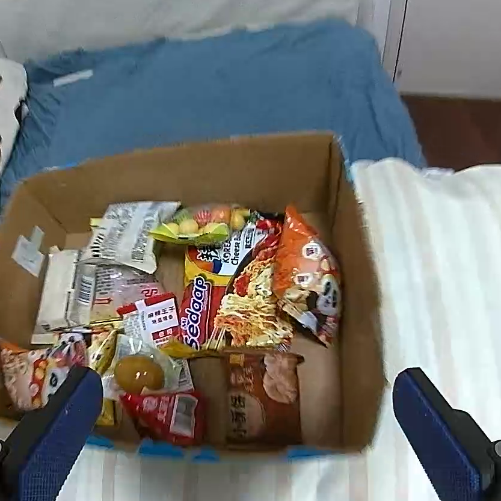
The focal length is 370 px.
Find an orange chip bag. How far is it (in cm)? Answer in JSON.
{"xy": [309, 272], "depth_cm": 30.8}
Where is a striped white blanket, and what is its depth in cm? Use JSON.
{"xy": [478, 291], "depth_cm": 33.7}
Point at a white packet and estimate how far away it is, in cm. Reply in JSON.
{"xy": [128, 236], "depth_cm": 36.3}
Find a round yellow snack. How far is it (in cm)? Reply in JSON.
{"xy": [136, 371], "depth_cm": 32.1}
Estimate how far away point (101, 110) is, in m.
1.04
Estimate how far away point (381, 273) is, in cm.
36.2
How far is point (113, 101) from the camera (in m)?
1.06
